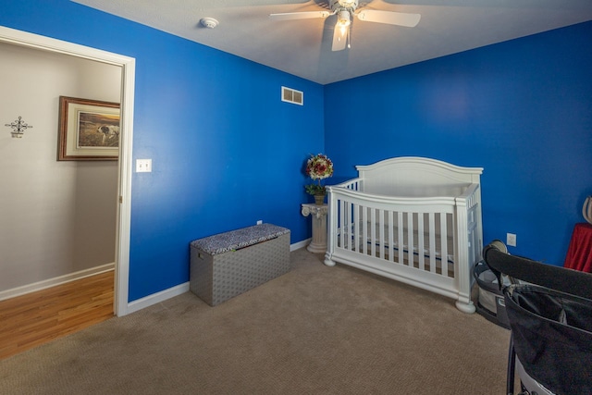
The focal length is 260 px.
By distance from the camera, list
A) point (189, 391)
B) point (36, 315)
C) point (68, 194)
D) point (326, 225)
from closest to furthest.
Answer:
point (189, 391), point (36, 315), point (68, 194), point (326, 225)

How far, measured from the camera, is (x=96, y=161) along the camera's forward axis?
2814 mm

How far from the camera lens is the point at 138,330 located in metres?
1.88

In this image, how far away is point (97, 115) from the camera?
109 inches

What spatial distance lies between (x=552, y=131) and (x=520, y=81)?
55cm

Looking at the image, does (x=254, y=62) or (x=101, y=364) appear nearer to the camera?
(x=101, y=364)

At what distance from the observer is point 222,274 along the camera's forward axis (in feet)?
7.30

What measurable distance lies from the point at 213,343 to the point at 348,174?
2.79 metres

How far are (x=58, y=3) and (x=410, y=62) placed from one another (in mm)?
3241

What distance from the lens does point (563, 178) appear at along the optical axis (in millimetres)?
2281

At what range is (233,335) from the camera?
183 centimetres

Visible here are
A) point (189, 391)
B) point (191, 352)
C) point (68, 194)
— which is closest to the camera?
point (189, 391)

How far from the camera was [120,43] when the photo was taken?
2018 millimetres

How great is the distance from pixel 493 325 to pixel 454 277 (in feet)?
1.31

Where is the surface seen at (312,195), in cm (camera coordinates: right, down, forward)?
(24, -3, 384)

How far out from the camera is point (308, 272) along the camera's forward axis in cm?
286

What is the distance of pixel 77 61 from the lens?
8.44 ft

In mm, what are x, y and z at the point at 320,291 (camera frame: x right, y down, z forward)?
(231, 889, 2438)

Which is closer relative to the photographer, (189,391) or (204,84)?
(189,391)

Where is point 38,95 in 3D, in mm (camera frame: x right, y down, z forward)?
(-2372, -937, 2381)

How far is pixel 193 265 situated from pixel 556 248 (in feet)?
10.9

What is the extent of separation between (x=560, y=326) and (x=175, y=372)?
1765 millimetres

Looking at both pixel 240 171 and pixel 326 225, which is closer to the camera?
pixel 240 171
